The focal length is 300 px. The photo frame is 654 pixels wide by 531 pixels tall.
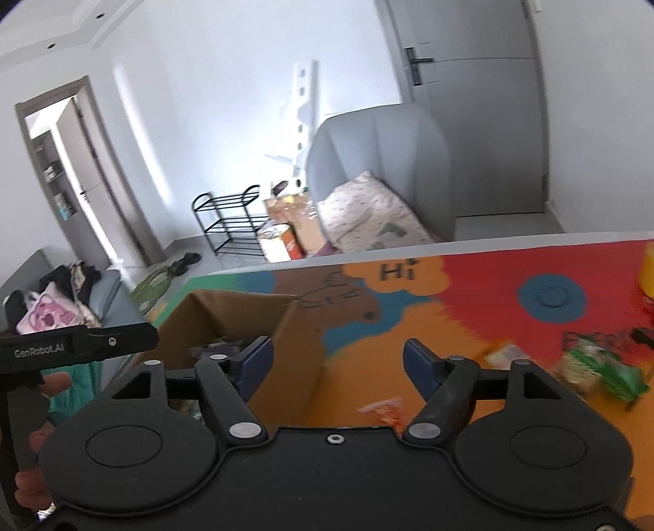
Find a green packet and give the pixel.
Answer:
(600, 367)

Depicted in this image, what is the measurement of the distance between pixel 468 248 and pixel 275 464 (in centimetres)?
44.7

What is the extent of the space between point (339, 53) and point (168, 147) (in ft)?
5.168

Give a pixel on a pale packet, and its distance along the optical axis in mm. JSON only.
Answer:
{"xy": [505, 354], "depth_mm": 248}

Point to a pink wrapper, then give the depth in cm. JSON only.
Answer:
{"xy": [386, 408], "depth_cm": 26.8}

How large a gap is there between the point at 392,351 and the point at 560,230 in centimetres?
165.9

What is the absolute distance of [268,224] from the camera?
195.8cm

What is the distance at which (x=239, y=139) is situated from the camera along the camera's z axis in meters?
1.934

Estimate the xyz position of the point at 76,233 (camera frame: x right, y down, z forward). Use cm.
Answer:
(-315.6, -43.9, 269.1)

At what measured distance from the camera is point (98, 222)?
101.93 inches

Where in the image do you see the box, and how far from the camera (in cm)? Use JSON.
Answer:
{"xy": [286, 347], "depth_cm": 25.1}

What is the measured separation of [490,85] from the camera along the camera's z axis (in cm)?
132.5

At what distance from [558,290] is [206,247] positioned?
8.758 feet

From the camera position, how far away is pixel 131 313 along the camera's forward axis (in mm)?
1453

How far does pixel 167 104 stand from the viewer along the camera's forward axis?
1.869 meters

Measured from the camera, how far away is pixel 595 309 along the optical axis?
26.5cm

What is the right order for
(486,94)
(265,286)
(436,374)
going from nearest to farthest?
(436,374) < (265,286) < (486,94)

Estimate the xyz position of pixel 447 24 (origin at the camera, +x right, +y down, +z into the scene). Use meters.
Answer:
(0.608, -1.341, 1.177)

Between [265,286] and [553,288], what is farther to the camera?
[265,286]

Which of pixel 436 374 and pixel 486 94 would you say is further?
pixel 486 94

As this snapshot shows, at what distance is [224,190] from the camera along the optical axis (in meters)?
2.240
